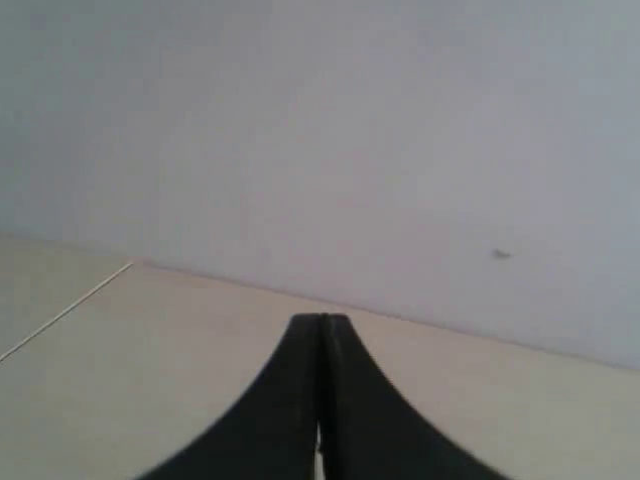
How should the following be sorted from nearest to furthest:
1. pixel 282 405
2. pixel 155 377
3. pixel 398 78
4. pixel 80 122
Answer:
pixel 282 405
pixel 155 377
pixel 398 78
pixel 80 122

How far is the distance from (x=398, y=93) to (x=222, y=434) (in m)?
0.544

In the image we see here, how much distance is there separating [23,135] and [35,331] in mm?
294

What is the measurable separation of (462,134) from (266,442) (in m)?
0.561

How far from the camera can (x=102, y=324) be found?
590 mm

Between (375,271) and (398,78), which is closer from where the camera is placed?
(398,78)

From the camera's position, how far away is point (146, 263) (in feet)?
2.453

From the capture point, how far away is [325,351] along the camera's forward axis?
0.097 m

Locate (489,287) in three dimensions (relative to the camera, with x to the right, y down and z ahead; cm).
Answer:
(22.3, 6.3, 66.1)

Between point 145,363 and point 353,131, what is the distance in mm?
351

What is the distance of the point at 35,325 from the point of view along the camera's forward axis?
0.567 m

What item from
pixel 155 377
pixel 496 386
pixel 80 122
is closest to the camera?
pixel 155 377

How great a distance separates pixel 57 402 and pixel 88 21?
437 mm

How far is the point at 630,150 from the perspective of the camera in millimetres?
558

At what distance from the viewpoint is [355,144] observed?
60.5 cm

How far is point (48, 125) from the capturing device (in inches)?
26.49

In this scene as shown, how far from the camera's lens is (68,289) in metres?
0.653

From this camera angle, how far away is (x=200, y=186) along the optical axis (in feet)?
2.206

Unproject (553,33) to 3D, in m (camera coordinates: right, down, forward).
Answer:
(0.242, -0.214, 0.511)

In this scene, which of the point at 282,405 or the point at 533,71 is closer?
the point at 282,405

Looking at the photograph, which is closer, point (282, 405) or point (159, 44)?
point (282, 405)

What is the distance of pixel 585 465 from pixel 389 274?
11.74 inches

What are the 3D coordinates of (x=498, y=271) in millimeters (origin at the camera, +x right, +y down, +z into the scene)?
(231, 41, 649)
